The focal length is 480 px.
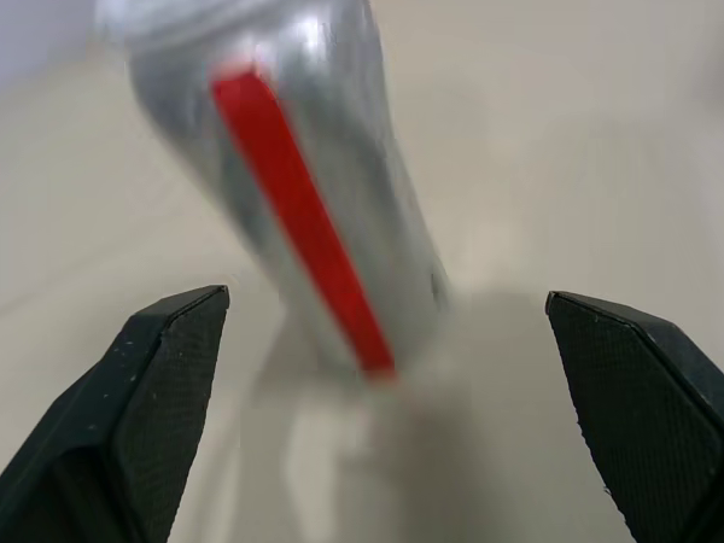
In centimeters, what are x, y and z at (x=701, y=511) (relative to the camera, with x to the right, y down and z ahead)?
(4.3, 3.1, 6.0)

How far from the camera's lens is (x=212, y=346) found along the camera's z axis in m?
0.094

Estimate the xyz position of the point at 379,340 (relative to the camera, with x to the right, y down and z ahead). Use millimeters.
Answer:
(5, 20, 135)

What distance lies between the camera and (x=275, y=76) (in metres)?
0.078

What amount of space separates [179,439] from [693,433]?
7.3 centimetres

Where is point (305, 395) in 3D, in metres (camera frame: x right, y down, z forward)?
(-0.018, 0.039, 0.149)

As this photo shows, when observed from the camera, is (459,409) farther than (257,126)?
Yes

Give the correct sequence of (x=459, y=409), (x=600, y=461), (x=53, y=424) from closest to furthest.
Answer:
(x=53, y=424)
(x=600, y=461)
(x=459, y=409)

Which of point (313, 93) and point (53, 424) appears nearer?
point (53, 424)

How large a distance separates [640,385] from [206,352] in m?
0.074

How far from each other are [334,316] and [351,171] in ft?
0.142

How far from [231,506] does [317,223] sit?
0.090 metres

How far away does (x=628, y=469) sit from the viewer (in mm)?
74

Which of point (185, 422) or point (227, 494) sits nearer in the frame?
point (185, 422)

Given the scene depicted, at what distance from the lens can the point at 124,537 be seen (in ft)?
0.205

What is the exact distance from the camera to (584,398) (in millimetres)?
88

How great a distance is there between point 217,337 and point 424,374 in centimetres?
6.6

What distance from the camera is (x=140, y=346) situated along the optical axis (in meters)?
0.069

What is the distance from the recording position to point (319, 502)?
5.00 inches

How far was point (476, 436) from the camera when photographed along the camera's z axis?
12.1 centimetres

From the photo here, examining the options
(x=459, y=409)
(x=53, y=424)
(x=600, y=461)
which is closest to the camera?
(x=53, y=424)

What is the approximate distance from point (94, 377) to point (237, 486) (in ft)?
0.290

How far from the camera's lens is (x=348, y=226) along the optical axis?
104mm
